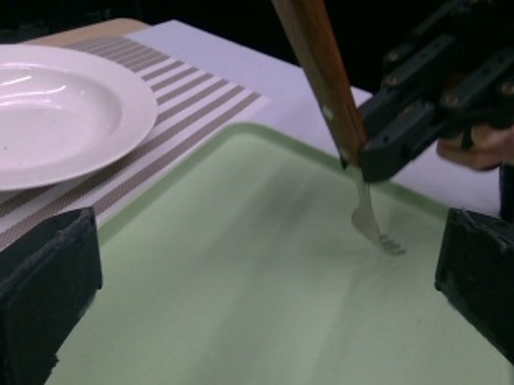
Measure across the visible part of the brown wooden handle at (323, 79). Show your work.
Actual size ≈ 1.3 cm
Opposite edges: (311, 85), (344, 70)
Size in pixels = √((344 − 311)² + (85 − 70)²) = 36 px
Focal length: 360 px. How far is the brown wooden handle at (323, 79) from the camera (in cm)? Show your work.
Distance = focal length × actual size / size in pixels = 360 × 1.3 / 36 = 13.0 cm
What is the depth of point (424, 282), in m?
0.25
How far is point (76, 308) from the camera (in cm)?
7.6
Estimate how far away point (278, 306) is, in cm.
21.9
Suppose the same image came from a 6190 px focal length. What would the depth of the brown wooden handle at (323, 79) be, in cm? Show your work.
Distance = focal length × actual size / size in pixels = 6190 × 1.3 / 36 = 223.5 cm
